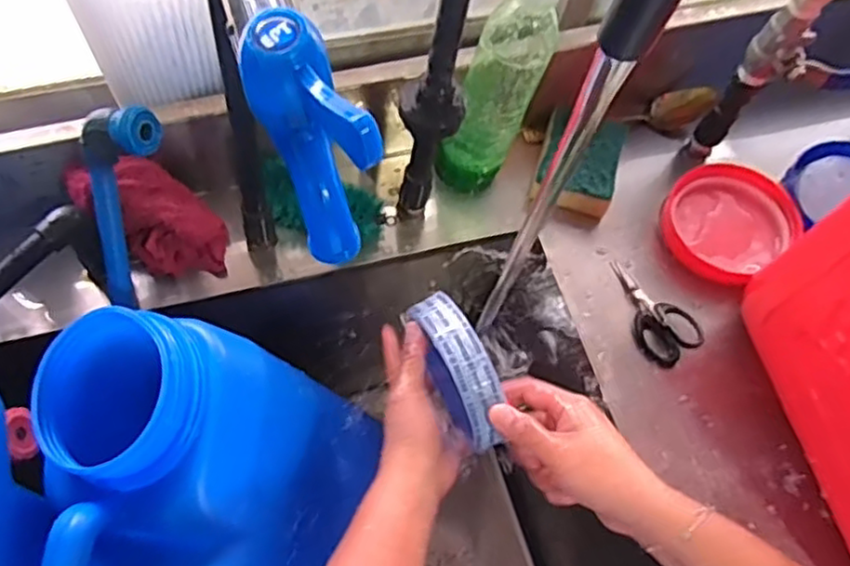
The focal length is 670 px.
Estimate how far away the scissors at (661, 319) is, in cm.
61.2
